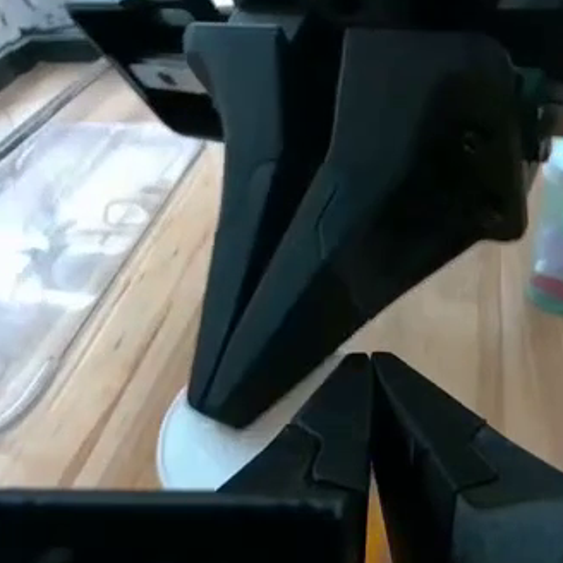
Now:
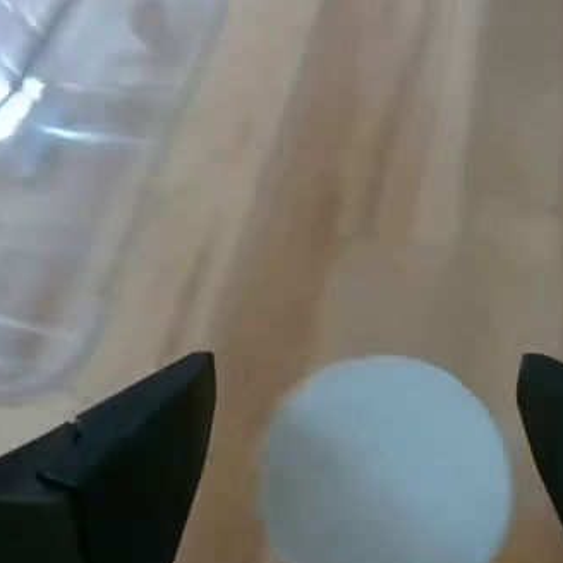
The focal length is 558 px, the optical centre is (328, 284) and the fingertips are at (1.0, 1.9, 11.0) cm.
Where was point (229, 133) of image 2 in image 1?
[192, 235]
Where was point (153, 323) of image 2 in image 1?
[100, 378]
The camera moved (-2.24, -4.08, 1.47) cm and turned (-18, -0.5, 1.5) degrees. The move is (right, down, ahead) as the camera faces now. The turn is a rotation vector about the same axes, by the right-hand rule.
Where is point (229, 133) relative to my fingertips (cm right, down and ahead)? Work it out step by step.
Match in image 1: (192, 235)
Lens distortion: small
Corrected for the turn = (192, 235) rotated by (18, 0.5, -1.5) degrees = (183, 51)
Shift in y = 51 - 133 = -82 px
Pixels from centre = 51 - 284 = -233 px
Depth = (focal length · move down - pixels from centre · move ahead) / shift = (558 · (-4.08) - (-233) · 1.47) / (-82) = (-2276.64 - (-342.51)) / (-82) = -1934.13 / (-82) = 23.6 cm
Right of the camera = (x - centre x) · depth / focal length = (229 - 328) · 23.6 / 558 = -4.2 cm
Down from the camera = (y - centre y) · depth / focal length = (133 - 284) · 23.6 / 558 = -6.4 cm
From the fingertips = (right, down, depth) - fingertips = (-4.2, -6.4, 23.6) - (1.0, 1.9, 11.0) = (-5.2, -8.3, 12.6) cm
Between the fingers? no
